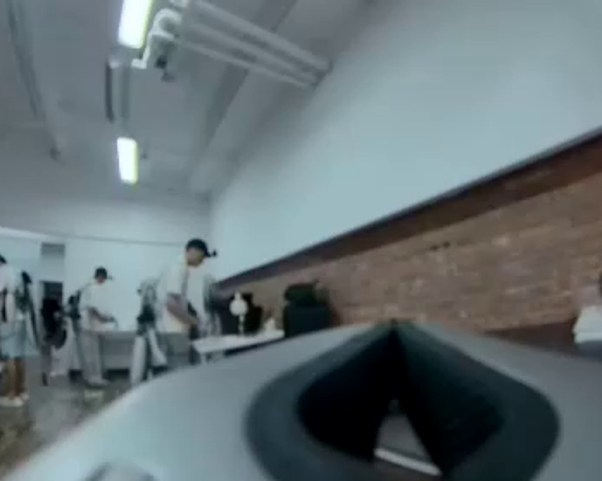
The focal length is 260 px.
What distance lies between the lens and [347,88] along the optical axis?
1.60m

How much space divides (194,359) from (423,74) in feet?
8.16

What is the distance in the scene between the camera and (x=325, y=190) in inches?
70.73

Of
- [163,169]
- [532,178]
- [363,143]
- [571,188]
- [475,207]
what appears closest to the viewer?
[571,188]

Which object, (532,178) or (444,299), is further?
(444,299)

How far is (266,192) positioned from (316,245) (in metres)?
1.01

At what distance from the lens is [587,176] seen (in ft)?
1.80

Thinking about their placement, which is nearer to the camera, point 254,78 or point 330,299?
point 330,299

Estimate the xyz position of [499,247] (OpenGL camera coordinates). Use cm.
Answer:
(82.3, -6.0, -89.1)

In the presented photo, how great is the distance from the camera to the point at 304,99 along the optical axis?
6.963 feet

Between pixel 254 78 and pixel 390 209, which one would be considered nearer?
pixel 390 209

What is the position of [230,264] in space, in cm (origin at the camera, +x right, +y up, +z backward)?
(-96.7, -33.5, -374.2)

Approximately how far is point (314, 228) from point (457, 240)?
104.7 centimetres

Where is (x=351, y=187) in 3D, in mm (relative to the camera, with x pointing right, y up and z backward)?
(298, 326, -1555)

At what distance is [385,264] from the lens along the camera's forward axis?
58.38 inches

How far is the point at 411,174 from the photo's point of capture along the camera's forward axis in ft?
3.77

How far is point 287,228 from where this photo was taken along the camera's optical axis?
2274mm

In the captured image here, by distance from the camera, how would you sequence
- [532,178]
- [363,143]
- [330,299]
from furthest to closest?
[330,299] → [363,143] → [532,178]

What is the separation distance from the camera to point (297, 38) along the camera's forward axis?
1.86 metres

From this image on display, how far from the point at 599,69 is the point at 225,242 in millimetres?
4247

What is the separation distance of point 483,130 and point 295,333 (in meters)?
1.81

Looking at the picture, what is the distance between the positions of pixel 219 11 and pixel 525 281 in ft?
7.49

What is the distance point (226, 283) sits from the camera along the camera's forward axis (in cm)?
424.6
